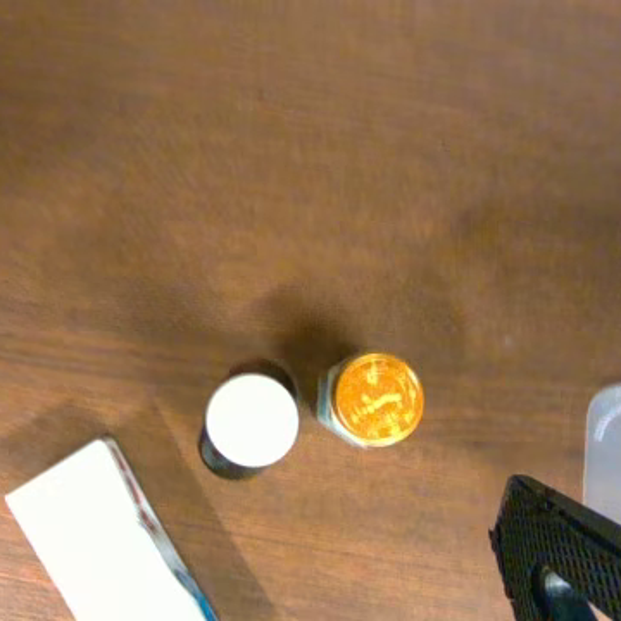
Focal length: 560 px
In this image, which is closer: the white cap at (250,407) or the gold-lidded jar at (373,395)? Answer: the white cap
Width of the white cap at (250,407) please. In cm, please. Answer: 3.0 cm
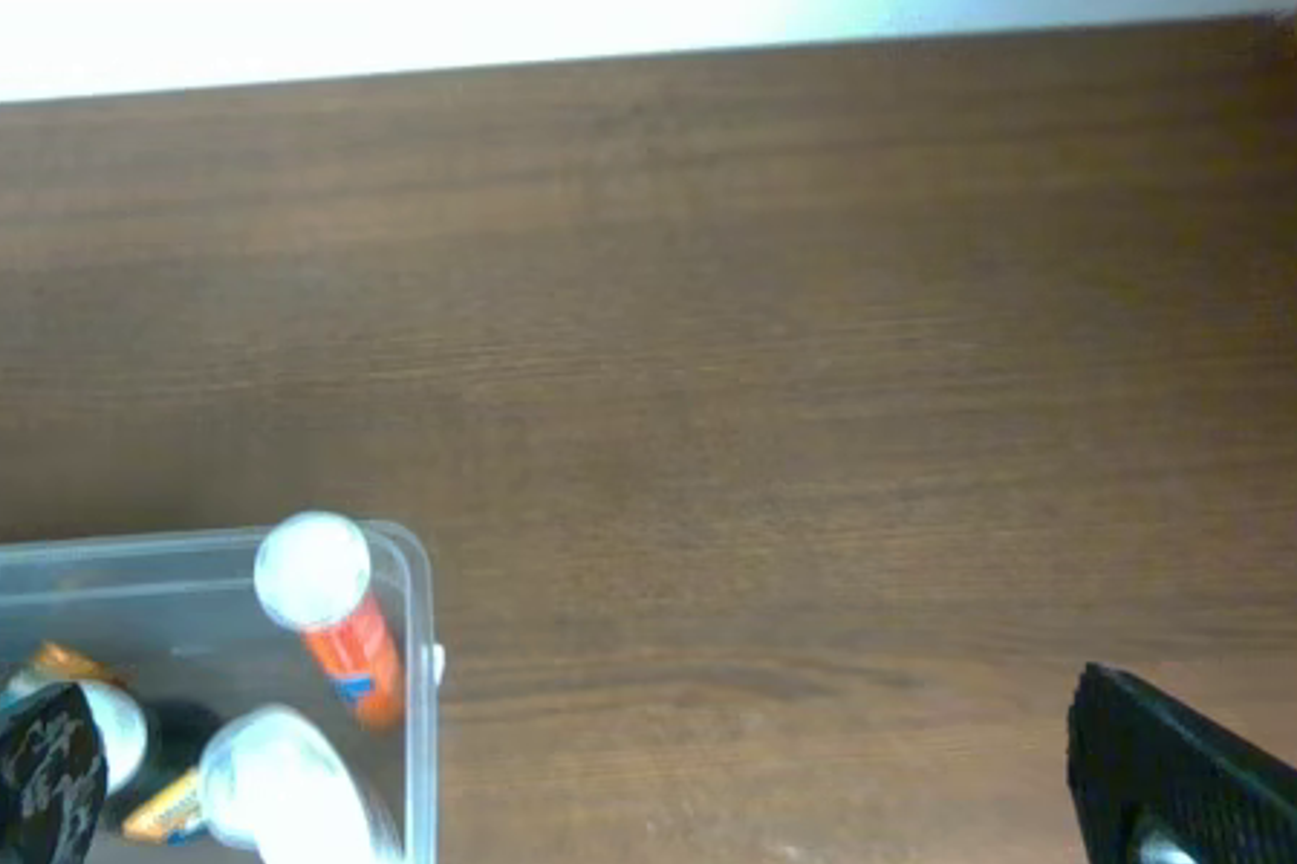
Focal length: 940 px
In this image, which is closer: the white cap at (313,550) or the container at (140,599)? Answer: the white cap
